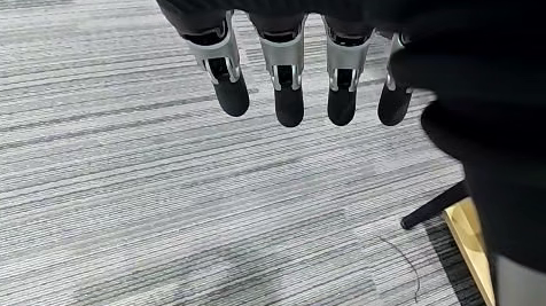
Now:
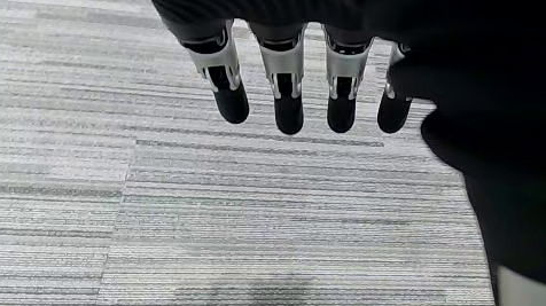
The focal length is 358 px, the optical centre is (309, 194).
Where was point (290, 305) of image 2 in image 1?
[203, 268]
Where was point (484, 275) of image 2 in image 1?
[373, 186]
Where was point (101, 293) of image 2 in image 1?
out of view
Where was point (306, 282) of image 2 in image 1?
[214, 242]
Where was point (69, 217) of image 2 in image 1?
out of view
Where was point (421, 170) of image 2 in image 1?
hidden
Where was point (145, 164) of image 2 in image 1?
out of view
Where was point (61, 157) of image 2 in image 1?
out of view
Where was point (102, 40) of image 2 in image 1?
out of view
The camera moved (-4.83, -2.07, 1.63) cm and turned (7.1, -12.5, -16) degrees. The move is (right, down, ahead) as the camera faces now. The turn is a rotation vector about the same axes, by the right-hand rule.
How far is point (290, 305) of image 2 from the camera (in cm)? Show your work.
In image 1: (203, 268)
Lens distortion: small
Without the rotation = (203, 268) rotated by (-7.1, 12.5, 16) degrees = (259, 289)
Shift in x = 259 - 290 = -31 px
Pixels from centre = 259 - 309 = -50 px
Depth = (focal length · move right - pixels from centre · move ahead) / shift = (358 · (-4.83) - (-50) · 1.63) / (-31) = (-1729.14 - (-81.5)) / (-31) = -1647.64 / (-31) = 53.1 cm
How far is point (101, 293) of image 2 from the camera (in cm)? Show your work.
In image 1: out of view, so can't triangulate
Depth by eye ≈ 50.6 cm
